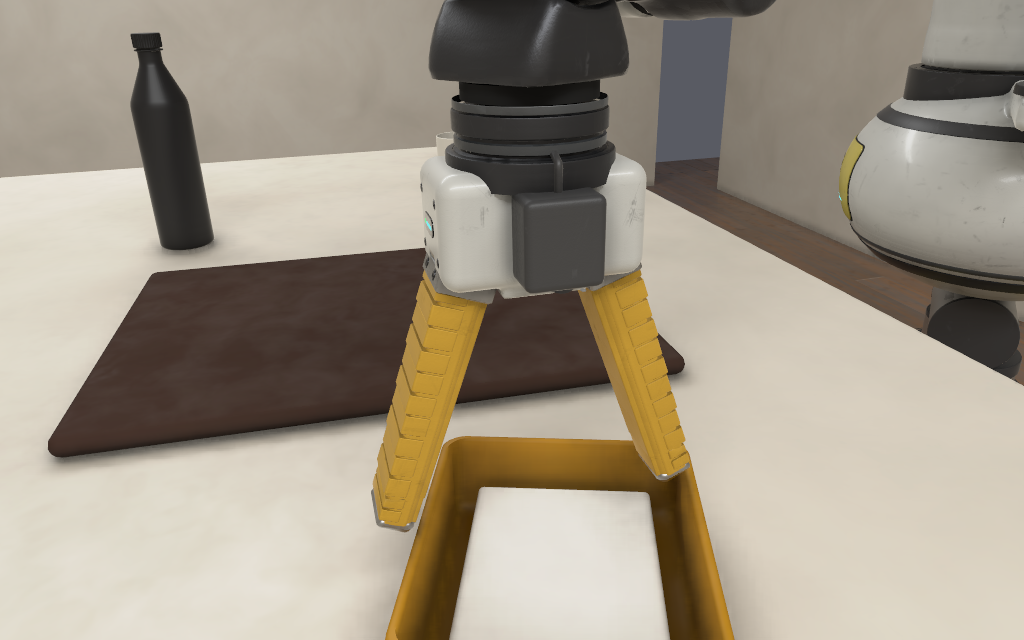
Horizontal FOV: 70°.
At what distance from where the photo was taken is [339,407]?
1.796 feet

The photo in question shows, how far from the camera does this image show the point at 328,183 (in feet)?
4.20

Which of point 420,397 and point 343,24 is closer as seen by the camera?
point 420,397

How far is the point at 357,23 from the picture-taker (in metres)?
3.61

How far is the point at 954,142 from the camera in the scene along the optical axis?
0.73 m

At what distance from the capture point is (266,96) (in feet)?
11.88

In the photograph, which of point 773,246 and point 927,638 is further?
point 773,246

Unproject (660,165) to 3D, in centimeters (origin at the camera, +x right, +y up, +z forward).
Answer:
(98.2, 102.2, 488.1)

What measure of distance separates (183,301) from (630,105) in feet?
12.27

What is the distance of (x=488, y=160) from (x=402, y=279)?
1.695ft

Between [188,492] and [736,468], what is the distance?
0.36 metres

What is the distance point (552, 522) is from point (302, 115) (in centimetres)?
366.0

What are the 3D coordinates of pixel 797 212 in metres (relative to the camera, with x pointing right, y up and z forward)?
(1.385, 0.522, 3.581)

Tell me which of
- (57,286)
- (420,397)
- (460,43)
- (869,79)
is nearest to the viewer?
(460,43)

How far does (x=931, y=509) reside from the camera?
0.45 m

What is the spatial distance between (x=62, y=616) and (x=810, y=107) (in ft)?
11.79

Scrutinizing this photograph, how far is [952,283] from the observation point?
78.4 cm

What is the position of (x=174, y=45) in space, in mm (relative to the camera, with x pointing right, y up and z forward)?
(-1570, 1277, 3434)

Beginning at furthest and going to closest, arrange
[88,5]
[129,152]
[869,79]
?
1. [129,152]
2. [88,5]
3. [869,79]

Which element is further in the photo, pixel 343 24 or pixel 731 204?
pixel 731 204

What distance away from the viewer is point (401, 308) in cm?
70.9

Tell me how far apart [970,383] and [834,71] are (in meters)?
3.04

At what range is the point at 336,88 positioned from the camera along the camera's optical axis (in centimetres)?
369.4
